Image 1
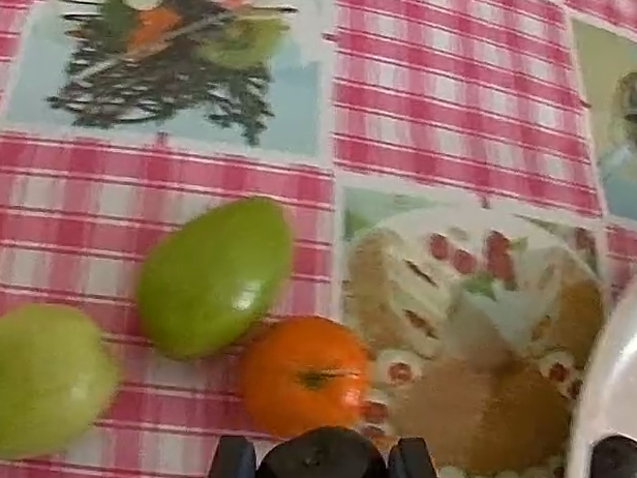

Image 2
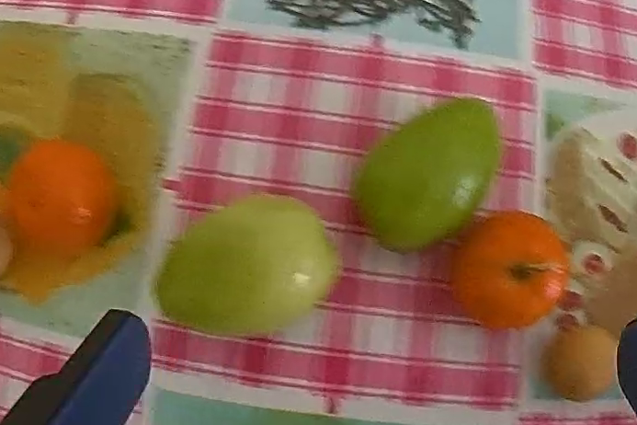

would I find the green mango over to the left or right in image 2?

Right.

